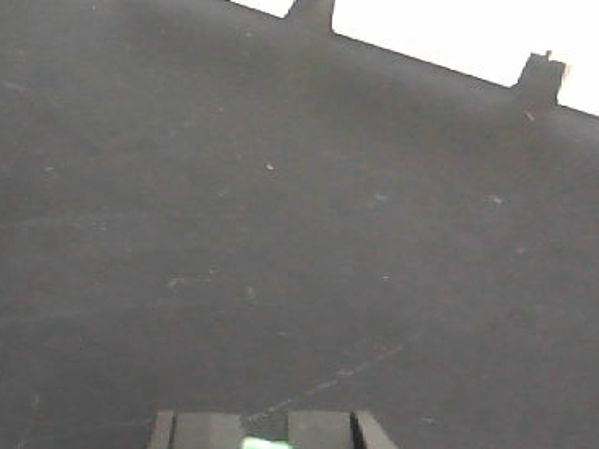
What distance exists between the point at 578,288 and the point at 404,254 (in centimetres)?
9.8

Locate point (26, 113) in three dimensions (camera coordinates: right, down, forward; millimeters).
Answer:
(-165, -68, 484)

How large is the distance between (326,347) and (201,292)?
7.2 centimetres

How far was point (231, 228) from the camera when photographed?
0.449 meters

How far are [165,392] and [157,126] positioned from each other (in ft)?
0.595

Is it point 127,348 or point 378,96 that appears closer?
point 127,348

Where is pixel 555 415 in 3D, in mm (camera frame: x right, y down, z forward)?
(127, 95, 403)

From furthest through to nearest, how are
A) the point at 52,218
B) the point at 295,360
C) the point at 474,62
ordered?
the point at 474,62 > the point at 52,218 > the point at 295,360

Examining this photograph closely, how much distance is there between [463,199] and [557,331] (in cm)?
9.7

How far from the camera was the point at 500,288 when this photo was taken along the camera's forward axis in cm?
44.8

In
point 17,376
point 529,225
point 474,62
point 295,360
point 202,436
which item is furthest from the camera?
point 474,62

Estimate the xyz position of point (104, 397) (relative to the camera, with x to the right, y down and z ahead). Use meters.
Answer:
(-0.092, 0.082, 0.375)

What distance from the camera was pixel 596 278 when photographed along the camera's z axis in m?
0.461

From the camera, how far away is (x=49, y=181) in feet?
1.485

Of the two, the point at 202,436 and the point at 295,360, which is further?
the point at 295,360

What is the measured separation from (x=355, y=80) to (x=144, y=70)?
0.139 meters

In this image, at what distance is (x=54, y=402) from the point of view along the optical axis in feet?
1.213

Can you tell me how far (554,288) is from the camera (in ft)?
1.485

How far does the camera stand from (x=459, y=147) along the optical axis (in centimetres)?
51.3

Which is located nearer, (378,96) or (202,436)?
(202,436)

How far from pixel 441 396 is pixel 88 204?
0.217 meters

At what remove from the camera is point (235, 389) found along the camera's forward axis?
387 millimetres

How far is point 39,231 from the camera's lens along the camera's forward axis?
1.411ft
